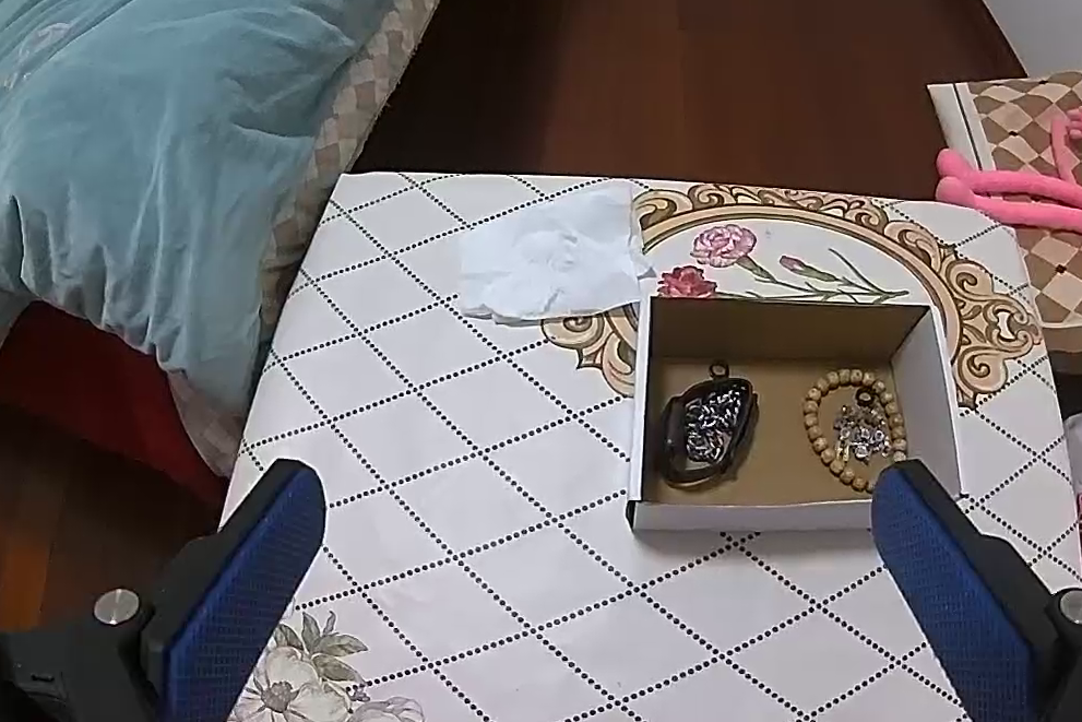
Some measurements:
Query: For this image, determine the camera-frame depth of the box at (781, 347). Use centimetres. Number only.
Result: 41.4
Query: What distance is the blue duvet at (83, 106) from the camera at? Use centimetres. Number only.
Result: 36.7
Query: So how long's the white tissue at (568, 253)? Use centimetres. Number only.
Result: 13.1
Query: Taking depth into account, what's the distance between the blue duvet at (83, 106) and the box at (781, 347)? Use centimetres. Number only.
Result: 51.3
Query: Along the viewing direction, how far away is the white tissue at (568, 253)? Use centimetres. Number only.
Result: 47.3
